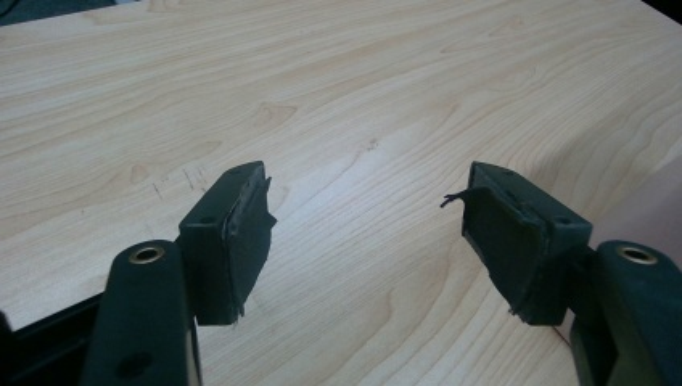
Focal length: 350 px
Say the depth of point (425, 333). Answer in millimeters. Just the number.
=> 205
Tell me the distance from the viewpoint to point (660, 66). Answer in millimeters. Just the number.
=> 407
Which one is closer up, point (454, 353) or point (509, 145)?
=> point (454, 353)
